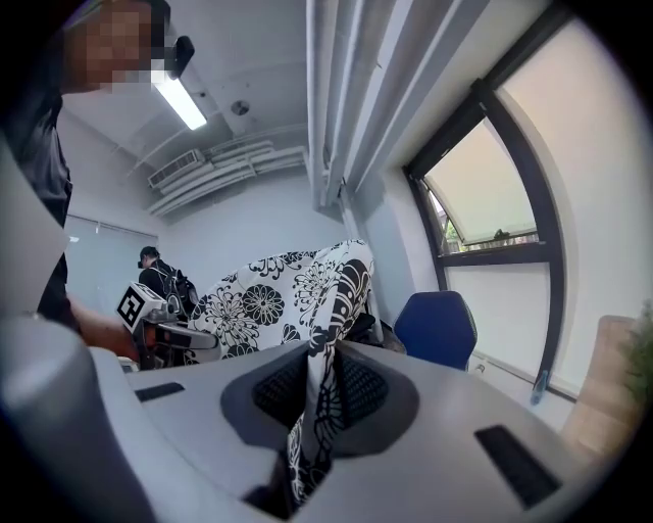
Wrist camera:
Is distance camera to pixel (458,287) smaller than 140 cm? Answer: Yep
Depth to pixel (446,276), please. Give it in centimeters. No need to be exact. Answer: Approx. 105 cm
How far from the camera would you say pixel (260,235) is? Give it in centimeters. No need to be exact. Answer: Approx. 182 cm
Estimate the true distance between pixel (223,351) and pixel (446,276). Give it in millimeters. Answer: Approx. 1398 mm
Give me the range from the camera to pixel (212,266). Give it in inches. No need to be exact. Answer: Approx. 68 in
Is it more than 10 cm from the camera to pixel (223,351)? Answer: Yep
